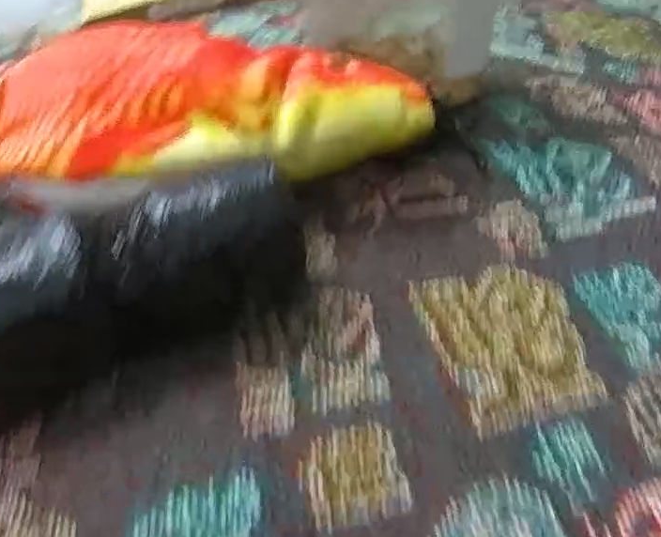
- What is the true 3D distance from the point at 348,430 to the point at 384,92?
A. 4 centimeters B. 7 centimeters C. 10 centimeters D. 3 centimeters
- C.
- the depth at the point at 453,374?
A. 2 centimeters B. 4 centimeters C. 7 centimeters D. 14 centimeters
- D.
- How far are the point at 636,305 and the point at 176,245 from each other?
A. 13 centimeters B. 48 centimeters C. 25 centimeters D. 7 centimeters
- A.
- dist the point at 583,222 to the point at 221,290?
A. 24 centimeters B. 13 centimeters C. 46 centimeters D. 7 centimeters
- B.
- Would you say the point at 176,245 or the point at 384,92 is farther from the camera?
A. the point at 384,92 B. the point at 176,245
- A.
